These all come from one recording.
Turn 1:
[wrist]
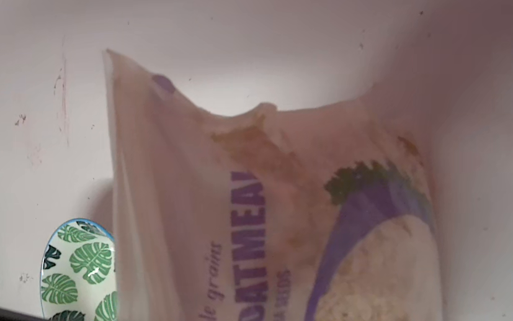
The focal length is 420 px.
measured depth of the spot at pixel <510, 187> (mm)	251
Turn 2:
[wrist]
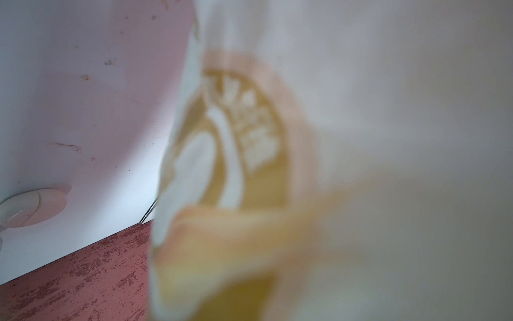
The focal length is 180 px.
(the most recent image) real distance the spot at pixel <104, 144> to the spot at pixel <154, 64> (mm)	110
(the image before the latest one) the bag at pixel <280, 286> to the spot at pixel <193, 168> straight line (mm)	45
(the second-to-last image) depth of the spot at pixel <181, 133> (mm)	114
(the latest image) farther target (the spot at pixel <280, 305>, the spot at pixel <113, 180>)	spot at pixel <113, 180>
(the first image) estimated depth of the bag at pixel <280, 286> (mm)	133
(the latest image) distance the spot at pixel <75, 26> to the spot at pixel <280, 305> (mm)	185
